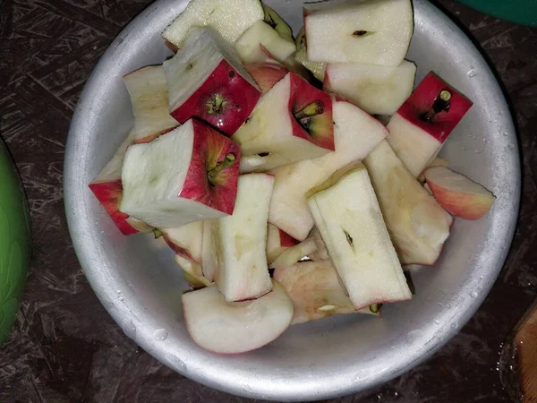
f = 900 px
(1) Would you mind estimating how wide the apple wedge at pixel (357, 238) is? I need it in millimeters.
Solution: roughly 27 millimeters
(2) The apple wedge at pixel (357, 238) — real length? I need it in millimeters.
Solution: Roughly 59 millimeters at its longest.
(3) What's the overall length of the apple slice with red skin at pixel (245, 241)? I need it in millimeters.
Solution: About 56 millimeters.
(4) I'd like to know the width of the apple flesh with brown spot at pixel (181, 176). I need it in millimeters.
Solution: Probably around 39 millimeters.
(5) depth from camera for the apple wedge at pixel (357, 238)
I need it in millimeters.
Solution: The camera is 392 millimeters from the apple wedge at pixel (357, 238).
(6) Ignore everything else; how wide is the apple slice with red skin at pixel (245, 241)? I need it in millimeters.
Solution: It's about 22 millimeters across.
